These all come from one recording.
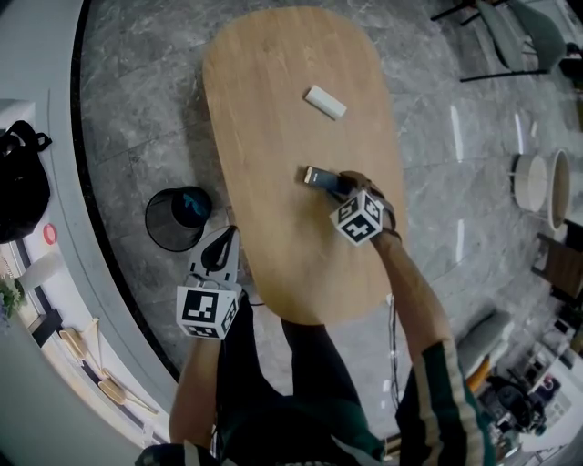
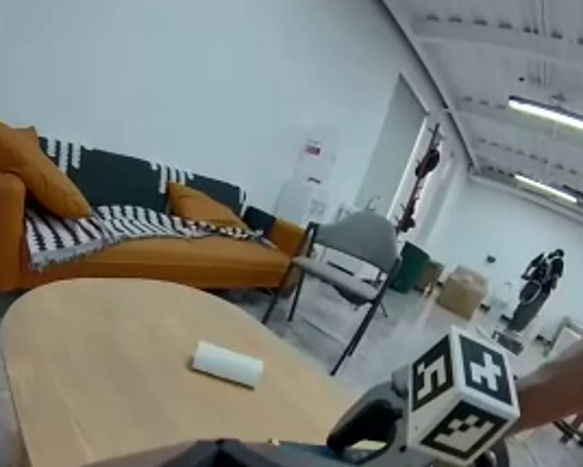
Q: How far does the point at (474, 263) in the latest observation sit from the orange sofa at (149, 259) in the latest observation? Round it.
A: 5.8m
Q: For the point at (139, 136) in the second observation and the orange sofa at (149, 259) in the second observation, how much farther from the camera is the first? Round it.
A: 0.4m
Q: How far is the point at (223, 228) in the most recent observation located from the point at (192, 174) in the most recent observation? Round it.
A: 0.5m
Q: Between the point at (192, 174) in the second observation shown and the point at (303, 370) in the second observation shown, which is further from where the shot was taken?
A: The point at (192, 174) in the second observation shown
